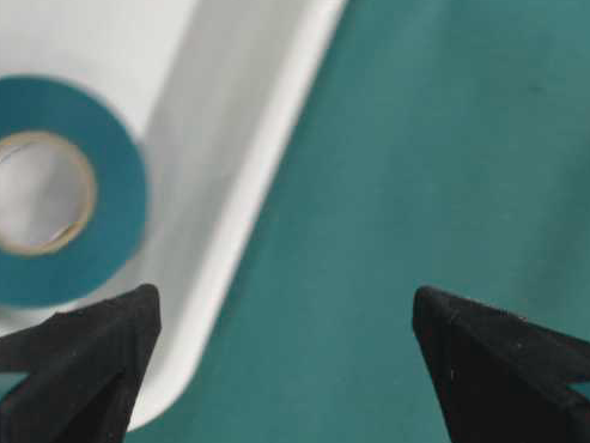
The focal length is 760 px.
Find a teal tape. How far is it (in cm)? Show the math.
Location: (0, 108)
Endpoints: (29, 77), (29, 305)
Size in the image = 305 - 77 = 228 px
Actual size ≈ 7.1 cm
Distance from the camera = focal length * actual size / size in the image = 760 * 7.1 / 228 = 23.7 cm
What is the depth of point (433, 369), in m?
0.152
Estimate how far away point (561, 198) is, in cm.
28.7
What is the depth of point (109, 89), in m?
0.256
